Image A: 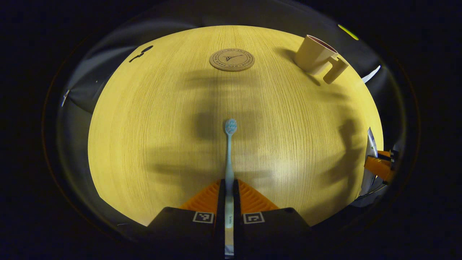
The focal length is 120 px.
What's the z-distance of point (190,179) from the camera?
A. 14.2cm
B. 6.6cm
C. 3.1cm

A. 14.2cm

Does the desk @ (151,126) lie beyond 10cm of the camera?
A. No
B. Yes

B. Yes

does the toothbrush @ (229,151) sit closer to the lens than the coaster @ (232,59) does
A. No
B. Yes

B. Yes

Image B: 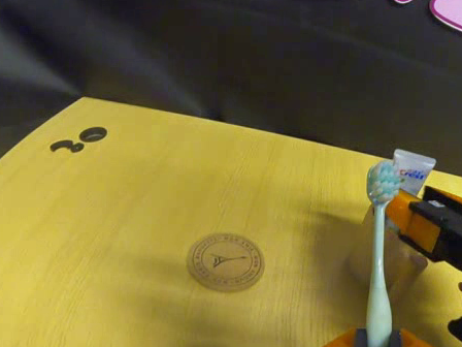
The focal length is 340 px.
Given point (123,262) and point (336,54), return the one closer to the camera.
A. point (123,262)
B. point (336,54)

A. point (123,262)

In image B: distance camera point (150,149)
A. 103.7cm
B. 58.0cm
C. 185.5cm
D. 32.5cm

B. 58.0cm

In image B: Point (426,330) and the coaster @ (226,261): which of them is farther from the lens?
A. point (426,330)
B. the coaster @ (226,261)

B. the coaster @ (226,261)

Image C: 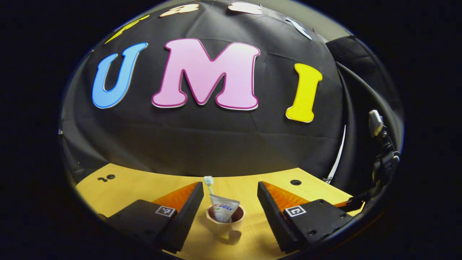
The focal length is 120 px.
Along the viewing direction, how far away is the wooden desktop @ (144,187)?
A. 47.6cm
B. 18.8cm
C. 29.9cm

C. 29.9cm

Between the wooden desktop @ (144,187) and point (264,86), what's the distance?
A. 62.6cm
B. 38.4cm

A. 62.6cm

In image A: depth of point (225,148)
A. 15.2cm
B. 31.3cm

A. 15.2cm

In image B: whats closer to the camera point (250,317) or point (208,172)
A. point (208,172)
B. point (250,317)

B. point (250,317)

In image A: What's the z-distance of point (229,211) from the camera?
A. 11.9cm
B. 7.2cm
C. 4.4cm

A. 11.9cm

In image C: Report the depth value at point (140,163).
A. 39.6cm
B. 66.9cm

A. 39.6cm

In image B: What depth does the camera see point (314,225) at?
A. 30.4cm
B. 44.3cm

B. 44.3cm

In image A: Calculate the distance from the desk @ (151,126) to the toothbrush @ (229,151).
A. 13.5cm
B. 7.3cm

A. 13.5cm

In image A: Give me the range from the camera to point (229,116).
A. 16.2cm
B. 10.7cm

A. 16.2cm

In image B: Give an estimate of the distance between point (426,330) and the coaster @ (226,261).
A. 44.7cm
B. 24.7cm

B. 24.7cm

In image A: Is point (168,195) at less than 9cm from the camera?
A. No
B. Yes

A. No

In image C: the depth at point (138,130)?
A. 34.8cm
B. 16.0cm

A. 34.8cm

